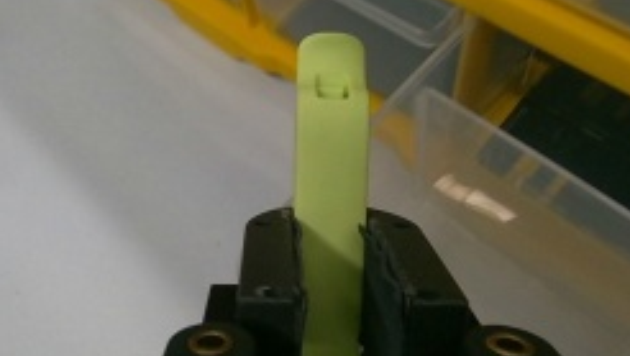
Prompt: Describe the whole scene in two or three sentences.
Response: A black gripper holds a long lime-green plastic piece upright between its jaws, with a small notch near the piece's top end. Behind it are a plain pale surface on the left and clear plastic bins with a yellow frame on the right. Something dark is visible in the bin area at the upper right.

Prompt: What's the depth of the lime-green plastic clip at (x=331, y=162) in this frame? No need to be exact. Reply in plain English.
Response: Roughly 9cm from the viewpoint.

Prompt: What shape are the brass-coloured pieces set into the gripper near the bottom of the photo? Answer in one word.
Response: Round

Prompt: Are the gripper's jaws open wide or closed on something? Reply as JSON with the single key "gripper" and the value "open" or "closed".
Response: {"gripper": "closed"}

